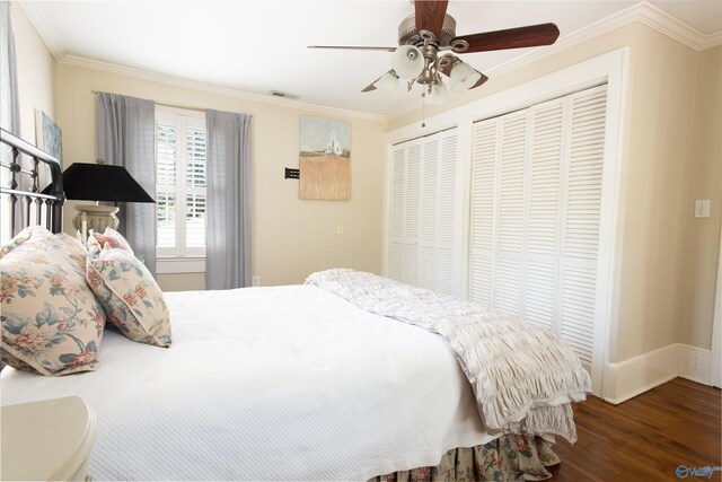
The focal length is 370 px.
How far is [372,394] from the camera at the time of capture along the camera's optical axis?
49.3 inches

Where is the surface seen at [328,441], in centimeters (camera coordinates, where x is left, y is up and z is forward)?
(10, -64, 117)

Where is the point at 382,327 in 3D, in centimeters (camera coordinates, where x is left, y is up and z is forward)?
(-10, -39, 166)

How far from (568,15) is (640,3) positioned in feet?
1.27

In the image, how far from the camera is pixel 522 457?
5.30 feet

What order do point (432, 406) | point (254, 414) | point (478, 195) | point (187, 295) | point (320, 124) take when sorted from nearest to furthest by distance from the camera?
point (254, 414) → point (432, 406) → point (187, 295) → point (478, 195) → point (320, 124)

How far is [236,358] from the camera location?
127cm

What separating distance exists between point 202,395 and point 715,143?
3532mm

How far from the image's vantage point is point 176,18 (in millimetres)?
2510

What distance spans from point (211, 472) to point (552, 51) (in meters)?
3.30

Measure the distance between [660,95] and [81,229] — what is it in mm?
4264

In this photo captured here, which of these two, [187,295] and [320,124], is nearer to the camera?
[187,295]

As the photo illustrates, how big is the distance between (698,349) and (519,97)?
7.58 feet

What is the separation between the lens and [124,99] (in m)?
3.33

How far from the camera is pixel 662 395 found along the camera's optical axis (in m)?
2.49

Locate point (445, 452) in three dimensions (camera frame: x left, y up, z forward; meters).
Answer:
(-0.32, -0.80, 1.40)

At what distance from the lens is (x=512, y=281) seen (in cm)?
314

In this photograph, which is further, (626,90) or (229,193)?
(229,193)

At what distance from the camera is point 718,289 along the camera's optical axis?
2598 mm

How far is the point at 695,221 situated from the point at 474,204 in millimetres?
1608

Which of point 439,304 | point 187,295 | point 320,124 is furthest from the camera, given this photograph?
point 320,124

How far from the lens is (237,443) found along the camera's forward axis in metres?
1.06

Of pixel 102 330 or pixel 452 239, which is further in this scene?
pixel 452 239
